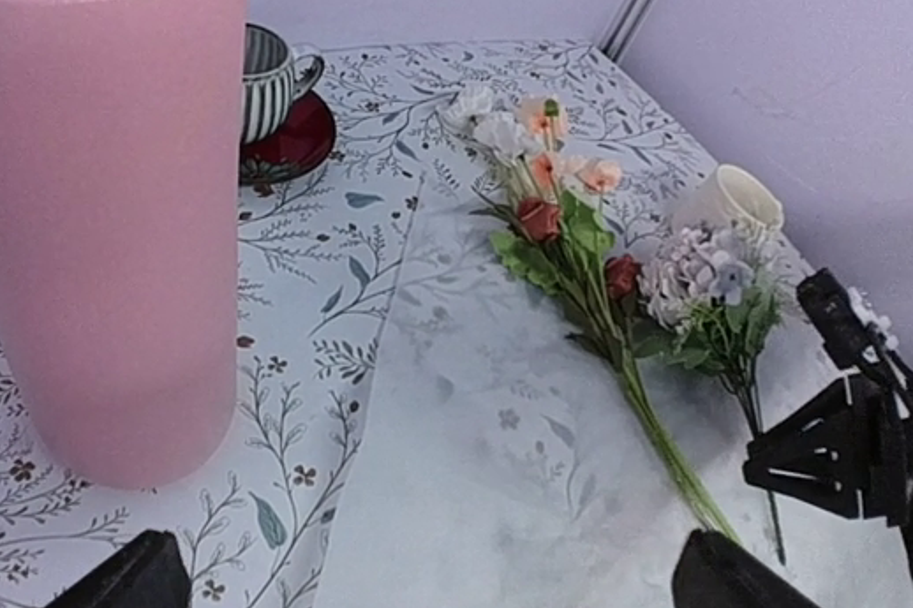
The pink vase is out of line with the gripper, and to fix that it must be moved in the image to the right.
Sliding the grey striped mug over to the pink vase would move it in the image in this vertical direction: down.
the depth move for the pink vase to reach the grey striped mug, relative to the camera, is farther
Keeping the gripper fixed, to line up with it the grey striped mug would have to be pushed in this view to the right.
